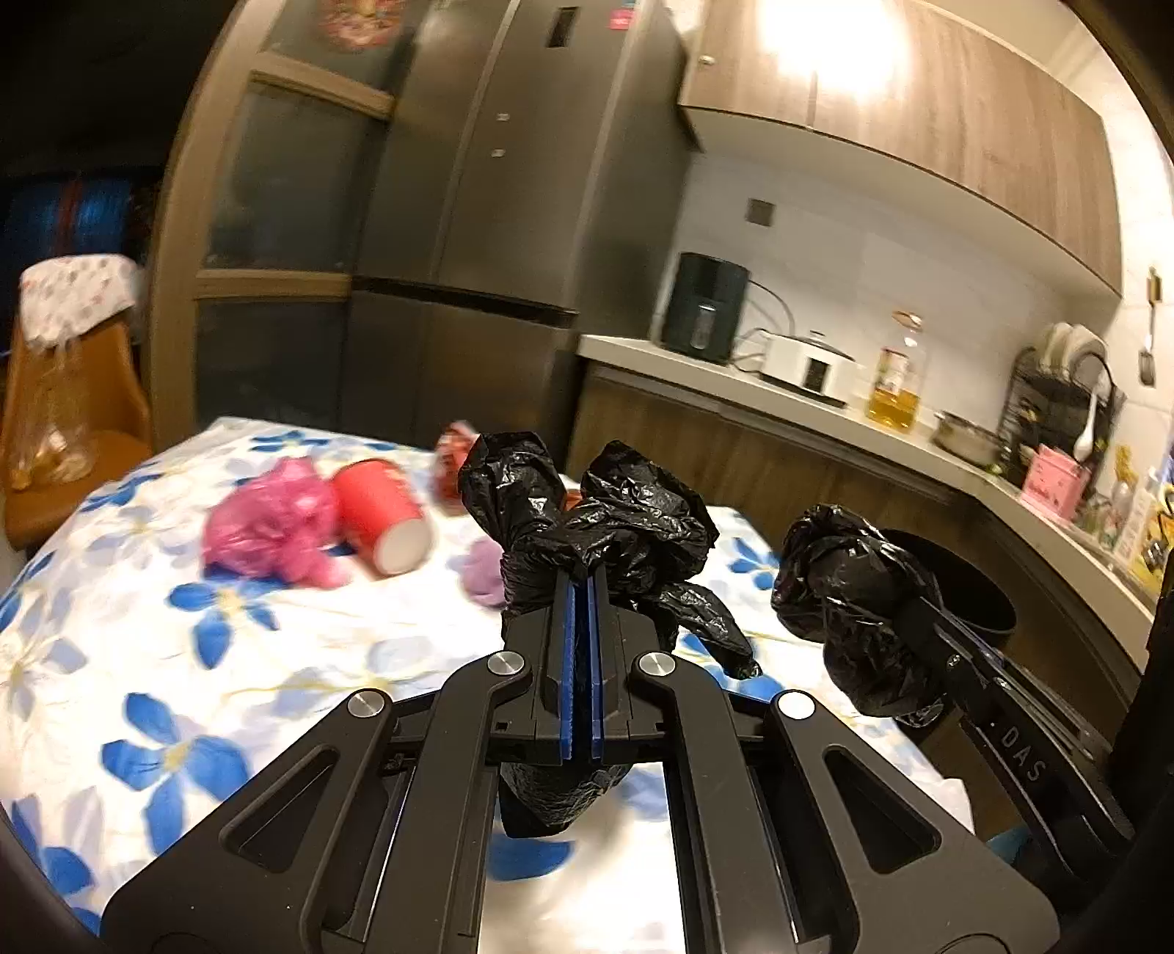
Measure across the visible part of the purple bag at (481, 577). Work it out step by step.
Physical size ≈ 4.8 cm
Endpoints: (479, 539), (483, 606)
Size in pixels = sqrt((483 - 479)^2 + (606 - 539)^2) = 67 px
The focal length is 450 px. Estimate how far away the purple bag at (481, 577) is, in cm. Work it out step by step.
Depth = focal length * physical size / size in pixels = 450 * 4.8 / 67 = 32.2 cm
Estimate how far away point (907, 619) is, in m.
0.136
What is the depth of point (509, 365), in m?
0.948
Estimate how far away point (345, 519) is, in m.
0.302
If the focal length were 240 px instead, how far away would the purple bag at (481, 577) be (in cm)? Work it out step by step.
Depth = focal length * physical size / size in pixels = 240 * 4.8 / 67 = 17.2 cm
